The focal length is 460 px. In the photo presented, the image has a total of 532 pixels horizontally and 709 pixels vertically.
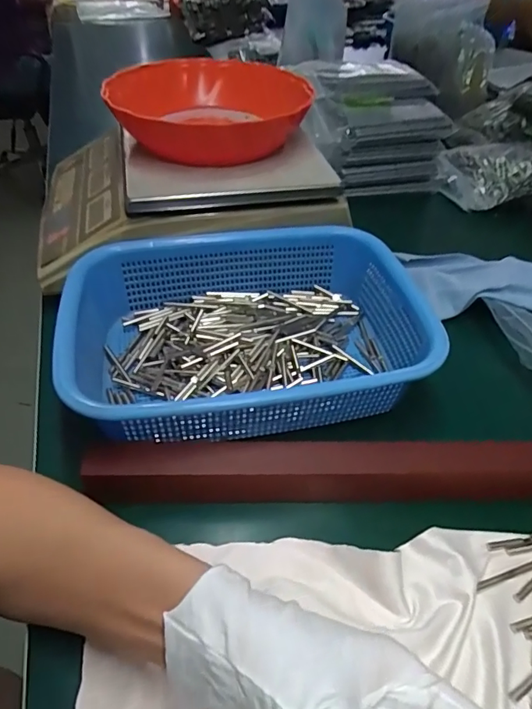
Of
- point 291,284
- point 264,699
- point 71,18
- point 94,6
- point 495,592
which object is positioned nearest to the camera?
point 264,699

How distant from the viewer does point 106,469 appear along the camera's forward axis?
11.64 inches

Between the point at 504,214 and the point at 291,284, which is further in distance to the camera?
the point at 504,214

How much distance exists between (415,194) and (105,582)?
613mm

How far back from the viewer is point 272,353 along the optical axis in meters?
0.402

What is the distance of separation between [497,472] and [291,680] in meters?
0.204

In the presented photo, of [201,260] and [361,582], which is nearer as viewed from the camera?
[361,582]

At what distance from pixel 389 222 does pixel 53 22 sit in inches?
51.81

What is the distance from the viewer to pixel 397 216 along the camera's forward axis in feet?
2.114

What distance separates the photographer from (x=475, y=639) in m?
0.265

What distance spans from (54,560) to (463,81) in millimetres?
902

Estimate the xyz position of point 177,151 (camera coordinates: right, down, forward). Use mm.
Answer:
(-81, -187, 429)

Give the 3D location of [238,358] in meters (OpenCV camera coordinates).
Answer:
(-0.023, 0.003, 0.391)

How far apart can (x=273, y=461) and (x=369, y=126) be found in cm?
48.1

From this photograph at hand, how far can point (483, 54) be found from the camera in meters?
0.801

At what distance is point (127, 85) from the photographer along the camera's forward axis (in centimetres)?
48.5

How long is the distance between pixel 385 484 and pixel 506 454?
3.33 inches

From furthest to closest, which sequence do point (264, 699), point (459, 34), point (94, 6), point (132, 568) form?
1. point (94, 6)
2. point (459, 34)
3. point (132, 568)
4. point (264, 699)

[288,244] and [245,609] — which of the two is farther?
[288,244]

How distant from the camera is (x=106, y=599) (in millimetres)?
225

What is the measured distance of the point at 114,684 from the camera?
0.802 ft

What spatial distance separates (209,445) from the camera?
30.9 cm

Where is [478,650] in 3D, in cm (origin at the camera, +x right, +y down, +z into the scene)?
(12.2, 17.0, 26.0)
